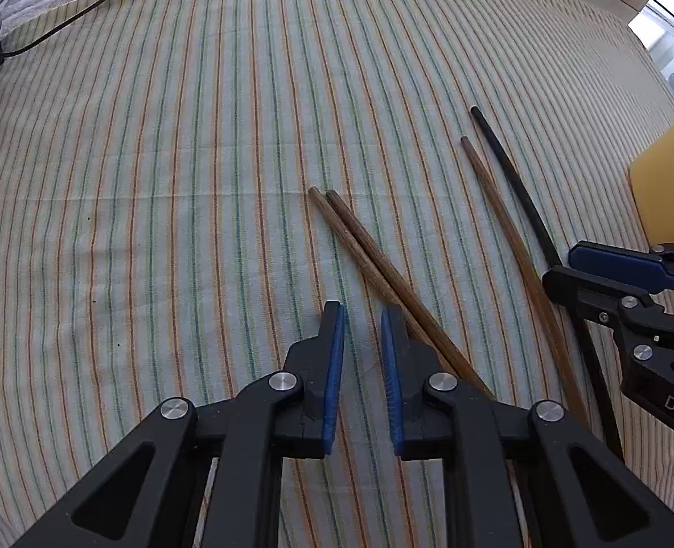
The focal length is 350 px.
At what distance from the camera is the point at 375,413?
0.407ft

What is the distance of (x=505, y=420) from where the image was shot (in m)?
0.073

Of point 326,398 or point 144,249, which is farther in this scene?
point 144,249

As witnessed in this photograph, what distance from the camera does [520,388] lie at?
0.439 ft

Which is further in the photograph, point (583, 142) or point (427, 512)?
point (583, 142)

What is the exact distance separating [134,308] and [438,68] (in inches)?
7.76

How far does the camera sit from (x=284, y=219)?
13.7cm

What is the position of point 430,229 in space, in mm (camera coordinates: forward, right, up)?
(145, 40, 19)

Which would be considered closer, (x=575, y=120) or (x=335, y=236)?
(x=335, y=236)

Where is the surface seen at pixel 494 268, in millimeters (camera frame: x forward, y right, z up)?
(145, 70, 1)

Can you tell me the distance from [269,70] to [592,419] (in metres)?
0.244

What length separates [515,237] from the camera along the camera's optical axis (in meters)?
0.146

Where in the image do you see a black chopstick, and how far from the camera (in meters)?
[516,184], 0.156 meters

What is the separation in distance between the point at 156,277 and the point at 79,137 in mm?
87

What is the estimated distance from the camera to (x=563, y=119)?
18.0 cm

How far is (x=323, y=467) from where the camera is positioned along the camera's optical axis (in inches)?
4.58

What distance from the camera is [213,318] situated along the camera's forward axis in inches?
4.86

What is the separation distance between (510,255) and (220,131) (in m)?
0.144
